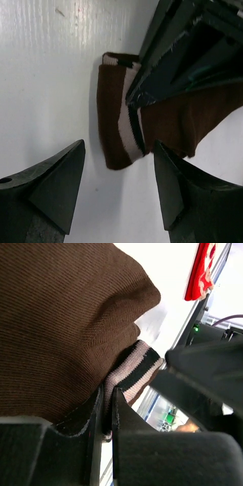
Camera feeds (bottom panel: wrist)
1. The dark brown sock at (31, 320) within 0.041 meters of the fingers' ends?
No.
2. Looking down from my wrist, is the red sock at (200, 271) off to my left?
No.
3. Suppose you drive the end effector forward by 0.09 meters. Would you still come up short of the red sock at (200, 271)?
Yes.
